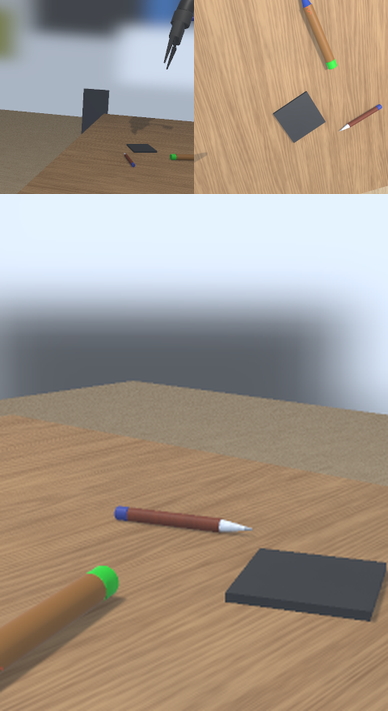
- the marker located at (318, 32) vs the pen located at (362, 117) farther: the pen
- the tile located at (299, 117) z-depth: 41.6 cm
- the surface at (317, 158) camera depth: 45.7 cm
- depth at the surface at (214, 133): 39.3 cm
